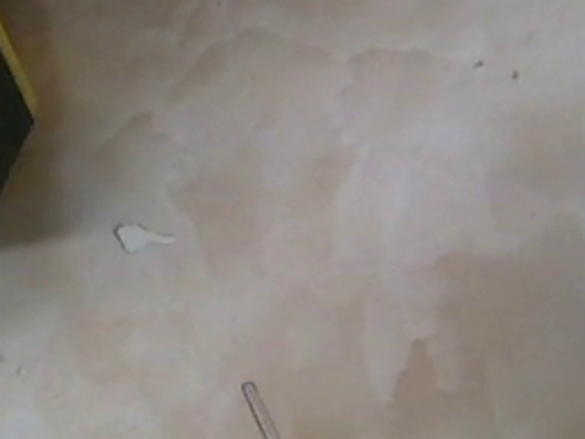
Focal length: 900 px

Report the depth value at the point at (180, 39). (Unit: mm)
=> 219
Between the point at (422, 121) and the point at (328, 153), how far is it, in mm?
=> 22
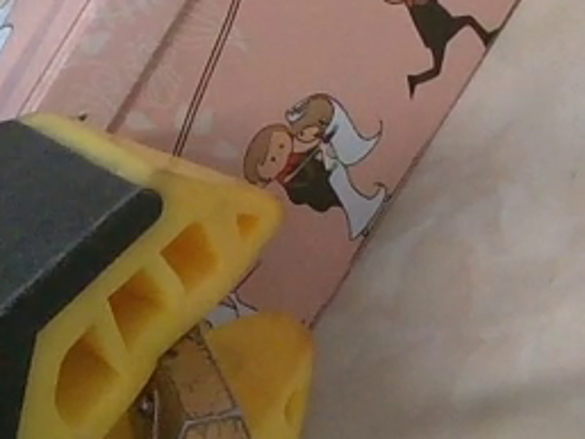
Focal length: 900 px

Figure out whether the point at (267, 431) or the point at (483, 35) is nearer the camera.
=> point at (267, 431)
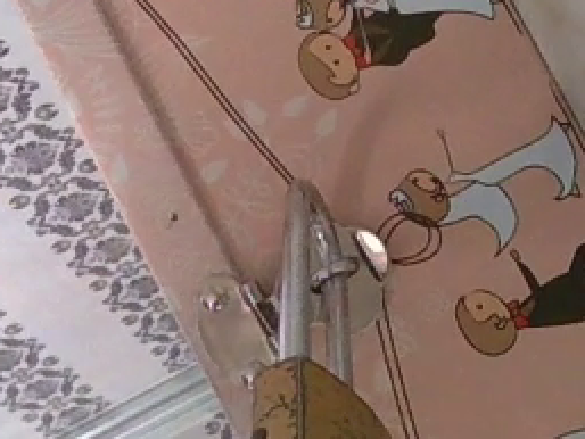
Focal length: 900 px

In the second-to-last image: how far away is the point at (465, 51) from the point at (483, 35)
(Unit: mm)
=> 6
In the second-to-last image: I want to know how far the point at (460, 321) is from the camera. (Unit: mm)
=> 182
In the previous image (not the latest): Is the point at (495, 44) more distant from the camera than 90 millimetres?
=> Yes
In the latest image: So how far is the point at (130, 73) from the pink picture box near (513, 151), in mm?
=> 74
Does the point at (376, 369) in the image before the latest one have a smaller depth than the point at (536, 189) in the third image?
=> No
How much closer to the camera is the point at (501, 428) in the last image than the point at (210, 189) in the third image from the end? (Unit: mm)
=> 43
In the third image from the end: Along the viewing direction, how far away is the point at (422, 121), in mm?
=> 187
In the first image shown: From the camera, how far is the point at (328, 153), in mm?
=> 195
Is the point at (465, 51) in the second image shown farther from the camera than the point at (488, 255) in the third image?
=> Yes
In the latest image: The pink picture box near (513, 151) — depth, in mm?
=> 167
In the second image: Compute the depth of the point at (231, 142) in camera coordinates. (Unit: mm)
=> 185
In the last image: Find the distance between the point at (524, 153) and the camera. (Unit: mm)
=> 167
